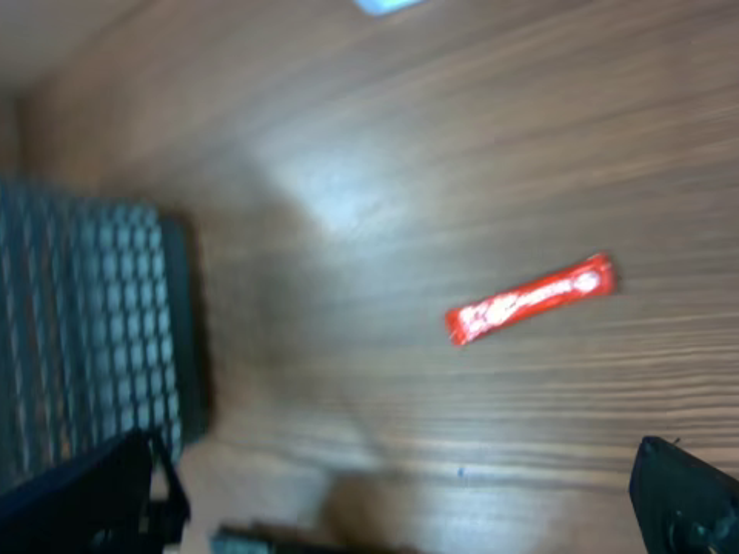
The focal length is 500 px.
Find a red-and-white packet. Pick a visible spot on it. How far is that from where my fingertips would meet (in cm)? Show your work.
Where the fingertips would meet: at (390, 458), depth ~ 9.5 cm
Red-and-white packet: at (585, 282), depth ~ 43.0 cm
Forward = object depth - fingertip depth = 43.0 - 9.5 = 33.5 cm
Right of the fingertips ~ 16.8 cm
Down from the fingertips ~ -2.8 cm
Distance = sqrt(forward**2 + right**2 + down**2) = sqrt(33.5**2 + 16.8**2 + (-2.8)**2) = 37.6 cm
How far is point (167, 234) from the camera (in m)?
0.65
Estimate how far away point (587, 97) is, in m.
0.43
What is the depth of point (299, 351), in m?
0.59
